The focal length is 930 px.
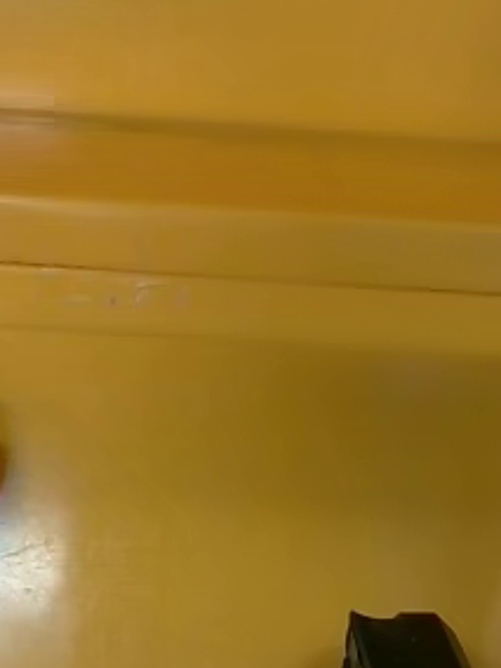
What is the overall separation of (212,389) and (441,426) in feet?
0.231

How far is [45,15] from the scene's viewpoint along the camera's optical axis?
22.9cm

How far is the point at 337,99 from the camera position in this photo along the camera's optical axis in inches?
9.73

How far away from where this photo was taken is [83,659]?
1.030 feet

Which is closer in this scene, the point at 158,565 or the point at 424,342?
the point at 424,342

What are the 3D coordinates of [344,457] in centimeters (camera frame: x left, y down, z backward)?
(-2.8, 3.7, -29.3)

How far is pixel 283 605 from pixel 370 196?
0.159 m

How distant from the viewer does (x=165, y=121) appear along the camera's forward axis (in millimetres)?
243

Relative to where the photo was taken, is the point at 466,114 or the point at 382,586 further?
the point at 382,586

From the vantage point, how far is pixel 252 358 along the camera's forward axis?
27.6 centimetres

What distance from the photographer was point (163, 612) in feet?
1.016

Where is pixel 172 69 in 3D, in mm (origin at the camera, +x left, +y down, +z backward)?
(20, -70, -238)

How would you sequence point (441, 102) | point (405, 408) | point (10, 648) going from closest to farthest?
point (441, 102), point (405, 408), point (10, 648)

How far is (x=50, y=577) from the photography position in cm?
30.0

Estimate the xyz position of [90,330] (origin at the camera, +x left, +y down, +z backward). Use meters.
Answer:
(0.034, -0.001, -0.198)

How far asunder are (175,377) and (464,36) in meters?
0.125

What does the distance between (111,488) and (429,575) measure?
0.106 m

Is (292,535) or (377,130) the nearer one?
(377,130)

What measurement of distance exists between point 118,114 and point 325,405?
0.107m

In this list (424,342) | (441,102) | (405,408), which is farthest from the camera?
(405,408)

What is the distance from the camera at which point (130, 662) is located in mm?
316

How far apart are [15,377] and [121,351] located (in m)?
0.032

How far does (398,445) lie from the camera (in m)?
0.293
